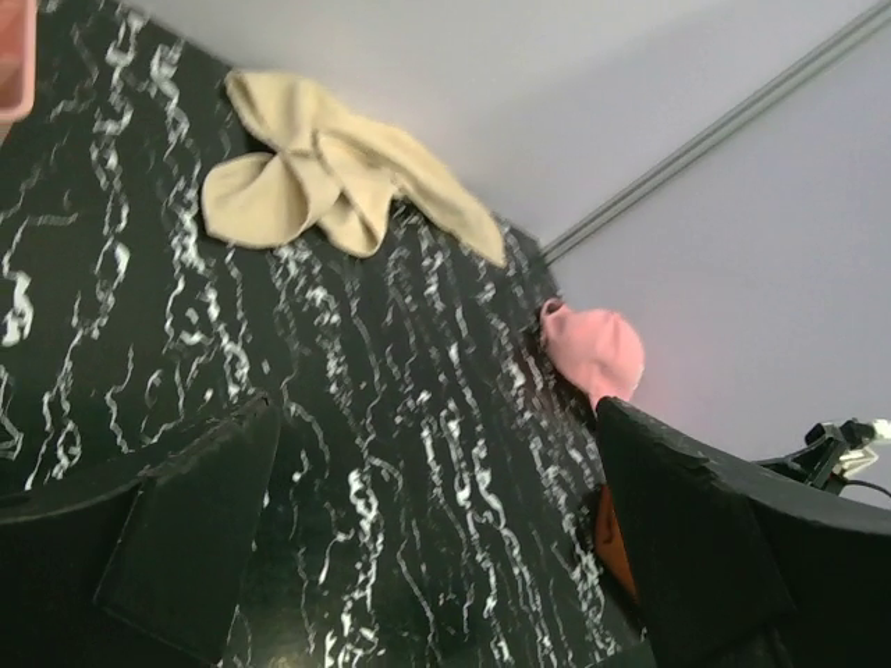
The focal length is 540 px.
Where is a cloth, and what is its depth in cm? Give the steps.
Location: (592, 347)
Edge pixels: (548, 300), (634, 389)
Apparent size = √((634 - 548)² + (389 - 300)²) = 124 px
Physical size ≈ 20.2 cm
Depth = focal length · physical size / apparent size = 540 · 20.2 / 124 = 88.0 cm
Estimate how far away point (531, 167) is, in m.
0.912
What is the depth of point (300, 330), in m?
0.497
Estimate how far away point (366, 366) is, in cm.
53.7
